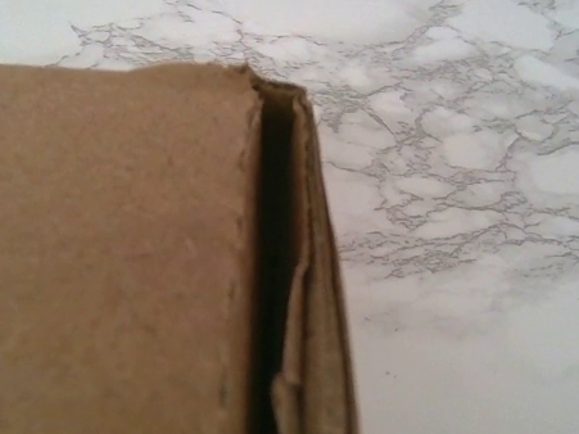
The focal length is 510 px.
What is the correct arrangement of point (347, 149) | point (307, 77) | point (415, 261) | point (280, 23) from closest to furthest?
point (415, 261) < point (347, 149) < point (307, 77) < point (280, 23)

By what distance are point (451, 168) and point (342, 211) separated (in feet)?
0.195

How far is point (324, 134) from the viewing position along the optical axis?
25.3 centimetres

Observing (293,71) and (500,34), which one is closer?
(293,71)

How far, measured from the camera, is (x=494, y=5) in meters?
0.314

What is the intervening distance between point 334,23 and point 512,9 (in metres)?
0.108

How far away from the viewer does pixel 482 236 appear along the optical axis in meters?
0.230

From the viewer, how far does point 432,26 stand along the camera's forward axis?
0.301m

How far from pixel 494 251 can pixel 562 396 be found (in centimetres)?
6.3

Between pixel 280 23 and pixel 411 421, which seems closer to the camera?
pixel 411 421

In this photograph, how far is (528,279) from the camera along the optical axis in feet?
0.724

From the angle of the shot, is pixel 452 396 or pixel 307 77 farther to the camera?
pixel 307 77

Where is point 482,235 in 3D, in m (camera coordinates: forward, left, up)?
(0.230, -0.085, -0.009)

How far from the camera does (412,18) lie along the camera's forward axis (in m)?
0.303

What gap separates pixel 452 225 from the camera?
232 millimetres

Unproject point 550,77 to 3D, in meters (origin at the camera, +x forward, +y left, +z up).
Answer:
(0.286, -0.139, 0.074)

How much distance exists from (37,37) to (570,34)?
0.985ft

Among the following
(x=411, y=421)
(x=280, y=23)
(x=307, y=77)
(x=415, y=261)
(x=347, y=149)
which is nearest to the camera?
(x=411, y=421)

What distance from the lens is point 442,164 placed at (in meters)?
0.249

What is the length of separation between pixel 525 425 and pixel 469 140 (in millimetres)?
134

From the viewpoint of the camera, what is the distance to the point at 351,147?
0.251 meters

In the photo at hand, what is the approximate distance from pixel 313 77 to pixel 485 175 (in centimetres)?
10.0

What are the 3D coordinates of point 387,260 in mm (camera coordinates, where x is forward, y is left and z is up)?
(220, -42, -19)
